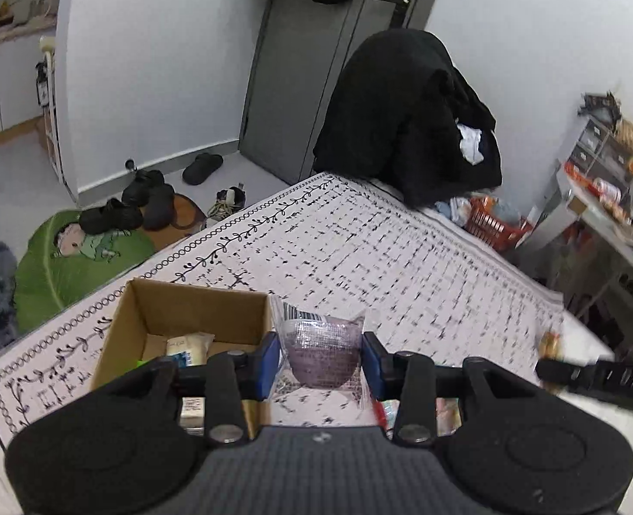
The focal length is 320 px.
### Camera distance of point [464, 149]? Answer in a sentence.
In camera coordinates, point [464, 149] has a depth of 27.3 in.

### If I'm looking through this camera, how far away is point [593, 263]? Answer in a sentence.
The depth of point [593, 263] is 27.2 in.

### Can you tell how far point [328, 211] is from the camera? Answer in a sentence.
The camera's distance to point [328, 211] comes out to 23.4 in.

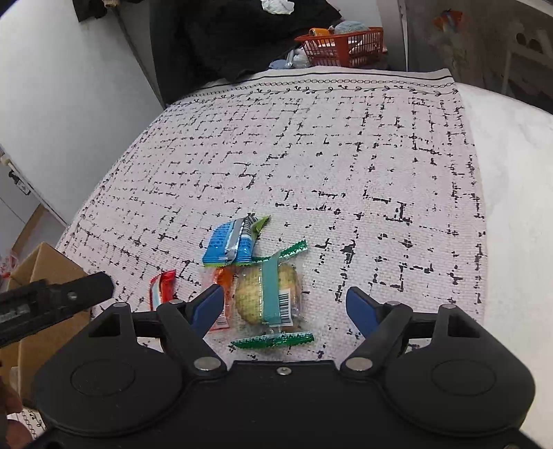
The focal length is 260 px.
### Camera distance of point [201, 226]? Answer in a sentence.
In camera coordinates, point [201, 226] has a depth of 10.6 in.

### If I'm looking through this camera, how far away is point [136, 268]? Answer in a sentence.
The depth of point [136, 268] is 10.5 in.

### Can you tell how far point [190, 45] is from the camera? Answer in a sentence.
The camera's distance to point [190, 45] comes out to 16.3 in.

